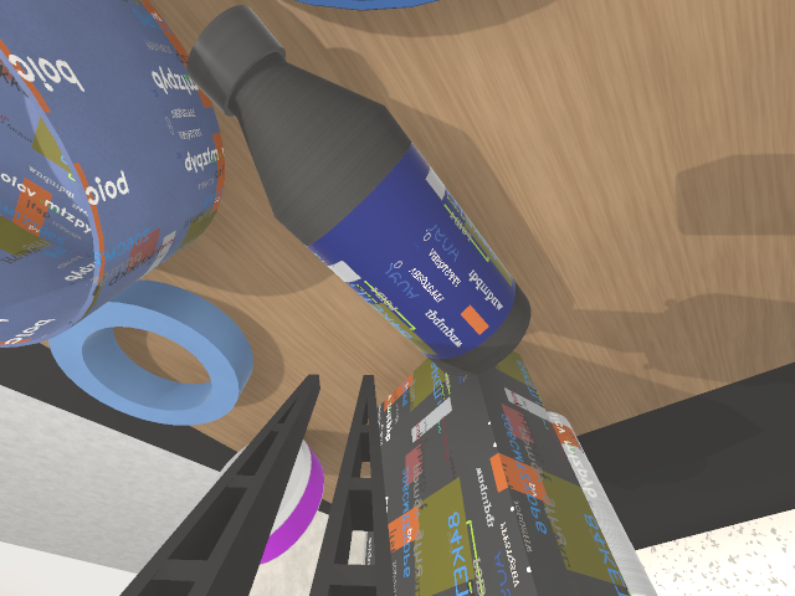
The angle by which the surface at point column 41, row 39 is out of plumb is 0°.
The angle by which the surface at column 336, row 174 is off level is 15°.
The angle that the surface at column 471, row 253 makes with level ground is 53°.
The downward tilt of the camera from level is 57°.
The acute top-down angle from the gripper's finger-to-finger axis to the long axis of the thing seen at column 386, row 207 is 50°.
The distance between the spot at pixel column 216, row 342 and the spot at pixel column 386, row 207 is 5.7 inches.
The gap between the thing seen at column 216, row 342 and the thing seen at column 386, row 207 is 3.8 inches.
